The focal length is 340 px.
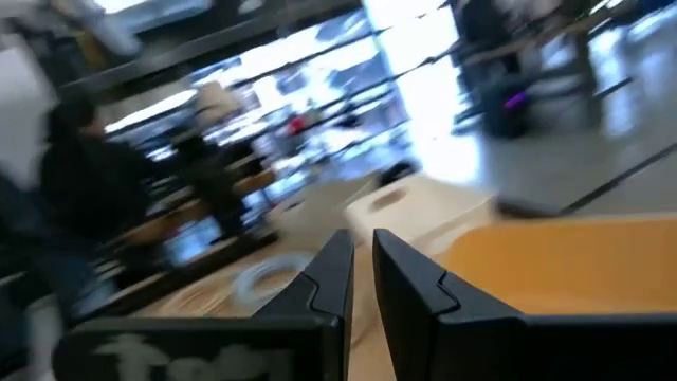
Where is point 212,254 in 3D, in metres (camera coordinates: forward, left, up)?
(0.761, 0.276, -0.143)

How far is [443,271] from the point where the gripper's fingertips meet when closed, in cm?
3.5

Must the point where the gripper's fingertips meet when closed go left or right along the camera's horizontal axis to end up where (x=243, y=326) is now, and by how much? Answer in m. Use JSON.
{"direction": "left", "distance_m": 0.020}

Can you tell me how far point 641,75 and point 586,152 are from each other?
1.395 metres

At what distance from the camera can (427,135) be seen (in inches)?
170.24

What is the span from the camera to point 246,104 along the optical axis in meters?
3.908

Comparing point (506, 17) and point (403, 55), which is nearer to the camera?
point (506, 17)

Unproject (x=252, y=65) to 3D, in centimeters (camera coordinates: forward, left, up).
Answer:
(390.6, 96.3, 141.9)

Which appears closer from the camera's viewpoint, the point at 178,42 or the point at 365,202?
the point at 365,202

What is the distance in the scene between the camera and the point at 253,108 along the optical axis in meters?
3.925

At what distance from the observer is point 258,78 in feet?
12.874

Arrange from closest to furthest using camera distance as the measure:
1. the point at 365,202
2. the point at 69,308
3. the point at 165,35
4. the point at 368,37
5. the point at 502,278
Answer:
the point at 502,278, the point at 365,202, the point at 69,308, the point at 165,35, the point at 368,37

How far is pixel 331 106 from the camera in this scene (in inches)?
161.59

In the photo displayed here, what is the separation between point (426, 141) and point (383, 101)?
74.0 cm

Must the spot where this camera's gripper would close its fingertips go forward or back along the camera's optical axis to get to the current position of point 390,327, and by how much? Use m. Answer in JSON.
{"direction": "back", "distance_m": 0.020}

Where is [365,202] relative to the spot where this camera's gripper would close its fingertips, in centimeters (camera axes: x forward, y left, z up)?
(43.1, -3.4, -0.2)

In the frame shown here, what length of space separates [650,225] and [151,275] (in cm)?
82.0

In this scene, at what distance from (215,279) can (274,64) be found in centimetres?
369.7

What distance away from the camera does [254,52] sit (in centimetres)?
389.0

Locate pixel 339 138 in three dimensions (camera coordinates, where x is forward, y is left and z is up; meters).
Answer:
(4.136, -0.026, 0.620)

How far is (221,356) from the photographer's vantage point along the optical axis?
33 millimetres

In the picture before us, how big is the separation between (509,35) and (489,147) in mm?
1057

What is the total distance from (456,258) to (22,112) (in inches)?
131.83

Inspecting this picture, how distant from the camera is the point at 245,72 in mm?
3901

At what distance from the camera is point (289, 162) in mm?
4035

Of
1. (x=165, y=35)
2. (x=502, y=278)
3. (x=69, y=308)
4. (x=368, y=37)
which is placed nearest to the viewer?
(x=502, y=278)

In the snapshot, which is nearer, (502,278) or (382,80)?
(502,278)
